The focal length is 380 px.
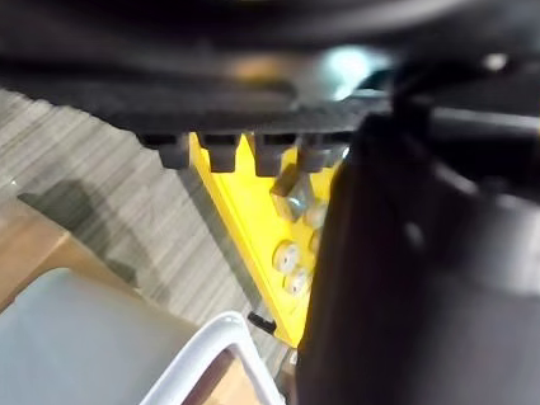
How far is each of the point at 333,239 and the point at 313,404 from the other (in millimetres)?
27

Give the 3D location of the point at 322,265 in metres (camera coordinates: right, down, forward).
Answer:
(0.008, 0.010, 0.062)

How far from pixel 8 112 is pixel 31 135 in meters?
0.056

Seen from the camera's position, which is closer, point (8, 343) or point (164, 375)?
point (164, 375)

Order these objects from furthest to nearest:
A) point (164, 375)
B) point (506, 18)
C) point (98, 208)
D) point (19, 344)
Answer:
point (98, 208)
point (19, 344)
point (164, 375)
point (506, 18)

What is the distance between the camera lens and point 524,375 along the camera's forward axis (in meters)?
0.045

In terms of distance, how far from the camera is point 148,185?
3.137 ft

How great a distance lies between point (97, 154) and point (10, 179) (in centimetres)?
17.9

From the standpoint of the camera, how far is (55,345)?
435 millimetres

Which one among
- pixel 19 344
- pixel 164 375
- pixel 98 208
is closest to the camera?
pixel 164 375

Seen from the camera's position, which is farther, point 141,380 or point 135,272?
point 135,272

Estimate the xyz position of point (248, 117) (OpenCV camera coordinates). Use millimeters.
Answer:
(-4, -16, 70)

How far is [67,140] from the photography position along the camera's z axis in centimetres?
74.9

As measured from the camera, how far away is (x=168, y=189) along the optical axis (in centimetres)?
101.8

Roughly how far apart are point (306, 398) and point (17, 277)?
0.623m

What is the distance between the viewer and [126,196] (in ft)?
2.981

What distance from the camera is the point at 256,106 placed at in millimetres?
63

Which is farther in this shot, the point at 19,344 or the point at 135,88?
the point at 19,344

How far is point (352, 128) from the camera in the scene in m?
0.077

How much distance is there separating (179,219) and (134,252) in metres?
0.167

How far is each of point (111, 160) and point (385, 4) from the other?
34.89 inches

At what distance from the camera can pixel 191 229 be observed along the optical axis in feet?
3.769

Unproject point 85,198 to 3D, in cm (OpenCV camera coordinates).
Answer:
(-41.0, -0.8, 82.1)
